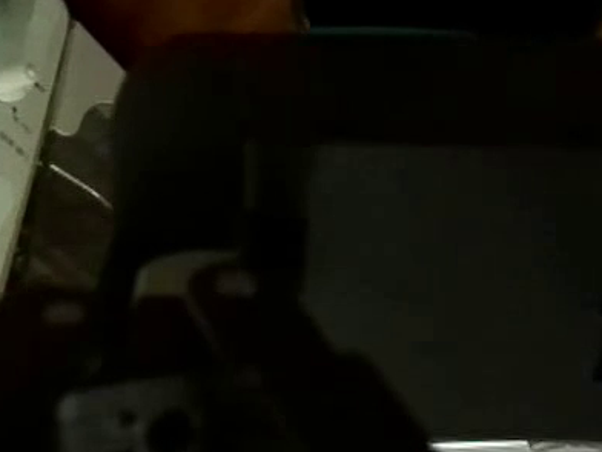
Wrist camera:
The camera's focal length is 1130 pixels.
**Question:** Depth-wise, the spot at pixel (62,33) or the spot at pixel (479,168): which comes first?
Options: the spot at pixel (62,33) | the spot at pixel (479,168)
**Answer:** the spot at pixel (479,168)

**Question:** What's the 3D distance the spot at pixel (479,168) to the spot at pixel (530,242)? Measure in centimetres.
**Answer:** 1.3 centimeters.

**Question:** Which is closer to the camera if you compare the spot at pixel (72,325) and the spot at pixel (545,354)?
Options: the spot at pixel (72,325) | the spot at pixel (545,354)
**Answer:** the spot at pixel (72,325)

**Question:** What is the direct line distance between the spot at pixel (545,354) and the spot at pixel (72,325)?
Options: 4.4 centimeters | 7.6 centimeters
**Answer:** 7.6 centimeters

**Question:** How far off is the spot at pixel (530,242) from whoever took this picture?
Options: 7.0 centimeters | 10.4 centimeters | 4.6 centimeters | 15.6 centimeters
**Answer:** 15.6 centimeters

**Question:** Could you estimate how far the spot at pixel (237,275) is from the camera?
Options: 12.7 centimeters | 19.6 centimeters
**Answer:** 12.7 centimeters

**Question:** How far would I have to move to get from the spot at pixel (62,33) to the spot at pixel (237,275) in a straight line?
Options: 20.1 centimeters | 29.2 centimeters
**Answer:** 29.2 centimeters

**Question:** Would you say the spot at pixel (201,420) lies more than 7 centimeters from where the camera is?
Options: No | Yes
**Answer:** Yes

